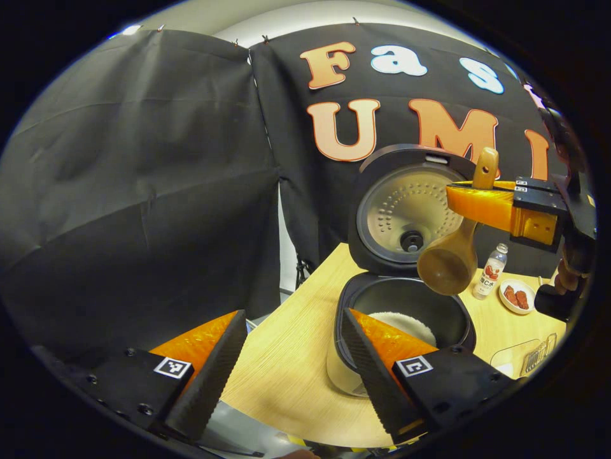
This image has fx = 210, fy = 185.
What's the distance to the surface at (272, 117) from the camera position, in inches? 36in
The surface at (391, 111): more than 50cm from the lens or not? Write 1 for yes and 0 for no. 1
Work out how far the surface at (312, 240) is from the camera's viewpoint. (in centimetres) 118cm
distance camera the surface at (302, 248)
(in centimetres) 121cm
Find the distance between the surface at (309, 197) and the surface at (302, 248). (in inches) 14in
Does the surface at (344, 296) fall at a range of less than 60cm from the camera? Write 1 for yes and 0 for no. 1
